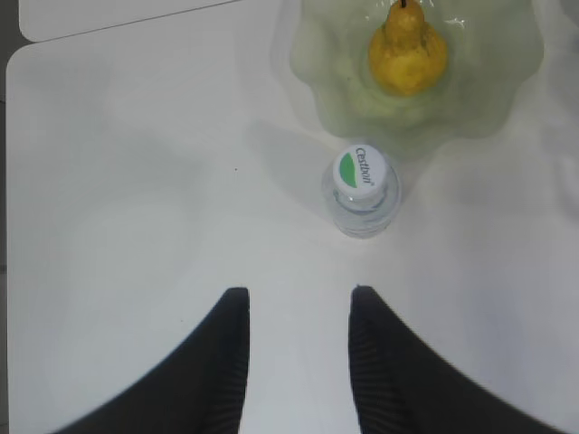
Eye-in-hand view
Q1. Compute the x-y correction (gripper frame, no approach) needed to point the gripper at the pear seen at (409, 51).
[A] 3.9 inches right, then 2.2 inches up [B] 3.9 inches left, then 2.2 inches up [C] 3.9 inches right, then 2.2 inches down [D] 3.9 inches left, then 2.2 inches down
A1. A

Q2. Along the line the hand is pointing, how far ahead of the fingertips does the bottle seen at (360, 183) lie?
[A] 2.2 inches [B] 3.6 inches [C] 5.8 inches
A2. C

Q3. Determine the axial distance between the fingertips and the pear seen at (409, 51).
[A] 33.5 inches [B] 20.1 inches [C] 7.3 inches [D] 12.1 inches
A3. D

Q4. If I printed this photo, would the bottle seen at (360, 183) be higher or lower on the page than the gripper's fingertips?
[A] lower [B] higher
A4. B

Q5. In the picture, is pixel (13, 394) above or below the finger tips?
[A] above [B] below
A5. B

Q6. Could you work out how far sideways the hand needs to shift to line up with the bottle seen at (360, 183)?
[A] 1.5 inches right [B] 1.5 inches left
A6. A

